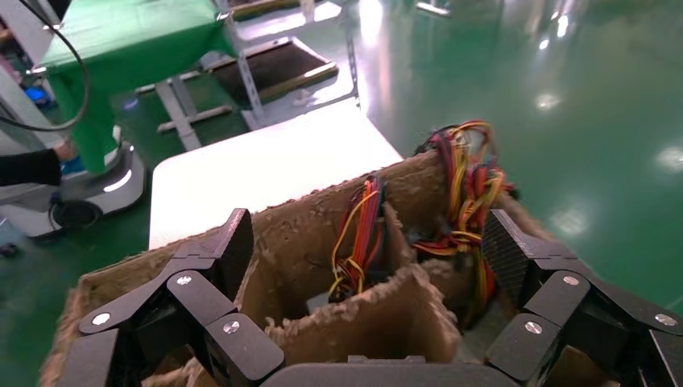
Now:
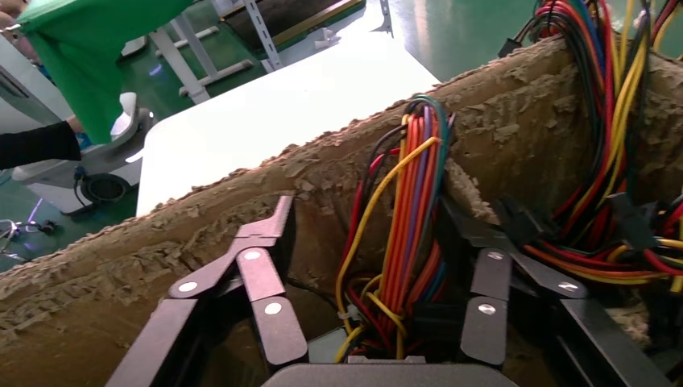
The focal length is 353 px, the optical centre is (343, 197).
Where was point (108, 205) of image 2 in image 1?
[77, 230]
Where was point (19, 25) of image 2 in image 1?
[45, 68]
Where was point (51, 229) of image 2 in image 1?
[11, 252]
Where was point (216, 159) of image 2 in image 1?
[217, 194]
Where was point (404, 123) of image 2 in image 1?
[365, 184]
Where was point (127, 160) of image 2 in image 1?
[105, 189]
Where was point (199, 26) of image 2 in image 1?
[185, 71]
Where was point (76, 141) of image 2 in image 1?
[59, 168]
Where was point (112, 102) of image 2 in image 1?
[109, 137]
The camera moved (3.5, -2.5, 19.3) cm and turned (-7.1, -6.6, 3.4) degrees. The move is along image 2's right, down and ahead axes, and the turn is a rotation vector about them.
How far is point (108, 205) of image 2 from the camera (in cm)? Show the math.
Match in image 1: (77, 230)
Lens distortion: small
Without the rotation = (77, 230) rotated by (7.1, 6.6, -3.4) degrees = (138, 199)
Shift in x = 138 - 108 = 30 px
Pixels from centre = 138 - 343 = -205 px
Depth = (focal length * move right - pixels from centre * move ahead) / shift = (353 * 3.5 - (-205) * 19.3) / 30 = (1235.5 - (-3956.5)) / 30 = 5192 / 30 = 173.1 cm
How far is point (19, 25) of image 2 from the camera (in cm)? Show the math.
Match in image 1: (45, 68)
Lens distortion: small
Without the rotation = (45, 68) rotated by (7.1, 6.6, -3.4) degrees = (89, 46)
Shift in x = 89 - 19 = 70 px
Pixels from centre = 89 - 343 = -254 px
Depth = (focal length * move right - pixels from centre * move ahead) / shift = (353 * 3.5 - (-254) * 19.3) / 70 = (1235.5 - (-4902.2)) / 70 = 6137.7 / 70 = 87.7 cm
